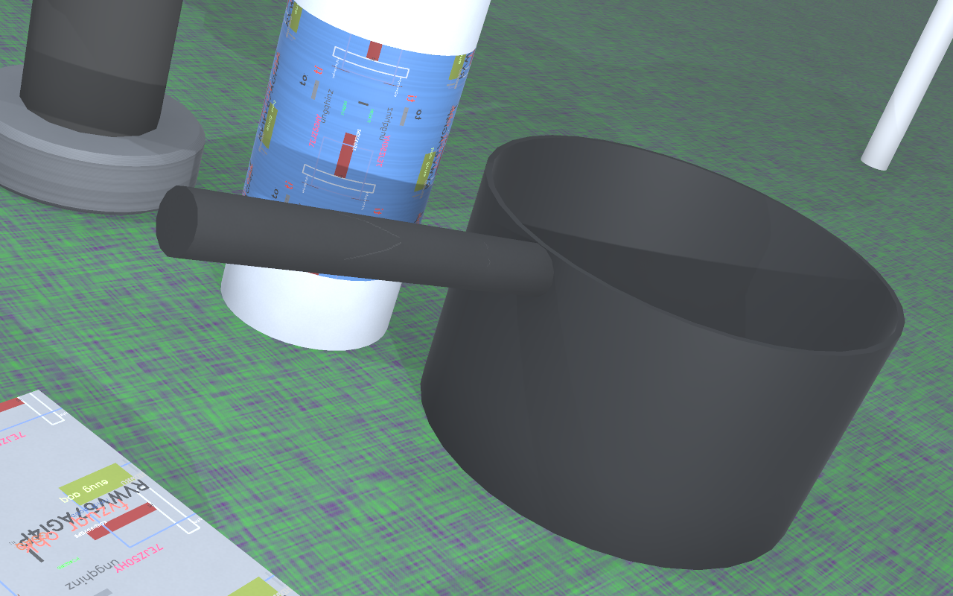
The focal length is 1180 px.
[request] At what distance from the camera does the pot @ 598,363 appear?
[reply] 46.8 cm
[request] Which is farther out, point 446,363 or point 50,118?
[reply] point 50,118
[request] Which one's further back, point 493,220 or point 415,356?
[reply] point 415,356
